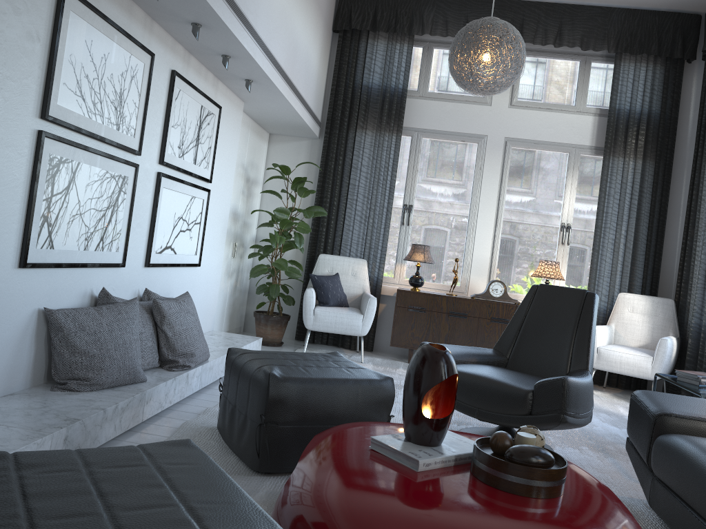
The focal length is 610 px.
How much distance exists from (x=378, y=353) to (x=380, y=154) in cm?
179

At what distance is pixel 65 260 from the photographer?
255cm

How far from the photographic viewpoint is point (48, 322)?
249cm

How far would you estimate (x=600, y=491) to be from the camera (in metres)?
1.67

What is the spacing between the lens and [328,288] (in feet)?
16.5

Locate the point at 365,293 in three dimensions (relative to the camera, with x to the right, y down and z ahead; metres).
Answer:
(0.10, 0.47, 5.30)

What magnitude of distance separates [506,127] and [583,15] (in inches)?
45.2

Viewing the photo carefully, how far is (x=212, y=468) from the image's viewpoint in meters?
1.26

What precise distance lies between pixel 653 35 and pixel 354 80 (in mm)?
2626

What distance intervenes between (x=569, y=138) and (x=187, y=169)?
3.49 meters

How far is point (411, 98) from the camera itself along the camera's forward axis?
18.6 ft

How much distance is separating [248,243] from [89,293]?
2.80 m

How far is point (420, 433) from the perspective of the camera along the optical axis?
1697 millimetres

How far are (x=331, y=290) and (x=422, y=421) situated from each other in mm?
3379

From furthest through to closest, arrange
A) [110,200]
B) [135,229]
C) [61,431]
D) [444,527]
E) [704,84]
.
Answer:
[704,84] > [135,229] > [110,200] > [61,431] > [444,527]

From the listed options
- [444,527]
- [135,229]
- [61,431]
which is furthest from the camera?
[135,229]

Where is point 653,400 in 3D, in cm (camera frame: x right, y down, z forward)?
(120, 64, 244)

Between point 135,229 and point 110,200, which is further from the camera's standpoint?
point 135,229

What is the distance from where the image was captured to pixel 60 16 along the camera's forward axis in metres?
2.30

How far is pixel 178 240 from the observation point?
12.1ft

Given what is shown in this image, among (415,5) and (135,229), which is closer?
(135,229)

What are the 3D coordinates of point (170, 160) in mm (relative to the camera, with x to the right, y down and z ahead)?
(-1024, -449, 3431)
